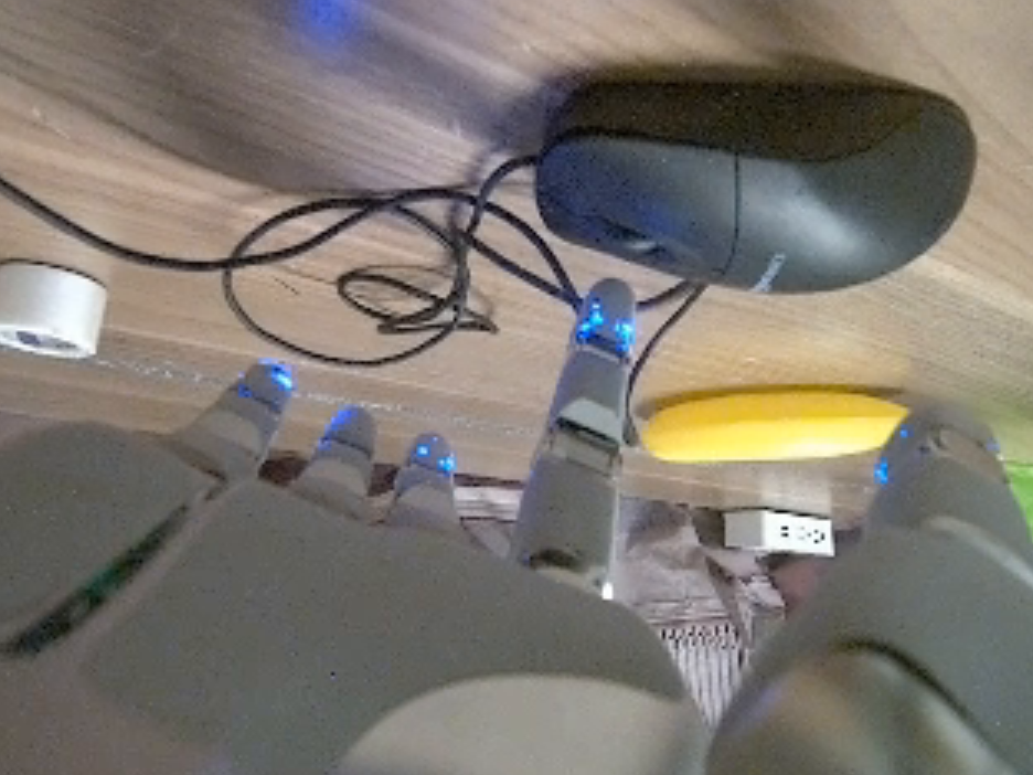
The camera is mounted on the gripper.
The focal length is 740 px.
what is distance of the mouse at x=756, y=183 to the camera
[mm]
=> 161 millimetres
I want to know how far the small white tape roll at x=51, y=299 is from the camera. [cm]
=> 29.3 centimetres
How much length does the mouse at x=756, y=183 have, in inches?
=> 4.0 inches
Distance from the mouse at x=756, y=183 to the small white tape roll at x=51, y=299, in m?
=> 0.272 metres
